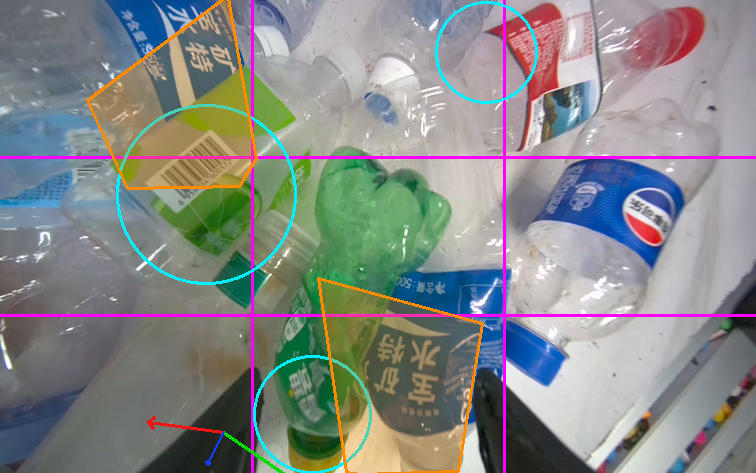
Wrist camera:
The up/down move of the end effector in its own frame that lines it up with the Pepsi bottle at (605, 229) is 3 centimetres up.
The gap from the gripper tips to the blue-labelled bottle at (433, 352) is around 4 centimetres.
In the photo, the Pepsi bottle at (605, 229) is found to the right of the gripper.
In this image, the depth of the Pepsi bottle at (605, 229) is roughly 14 centimetres.
